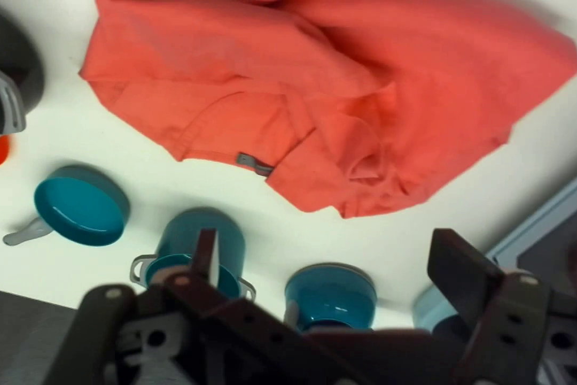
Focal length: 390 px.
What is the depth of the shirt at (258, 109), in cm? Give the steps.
Actual size ≈ 38.3 cm
Edge pixels: (107, 109), (532, 109)
Size in the image = 532 - 107 = 425 px
Depth = focal length * actual size / size in the image = 390 * 38.3 / 425 = 35.1 cm
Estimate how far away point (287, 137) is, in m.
0.400
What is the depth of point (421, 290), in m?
0.535
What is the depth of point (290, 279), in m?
0.550
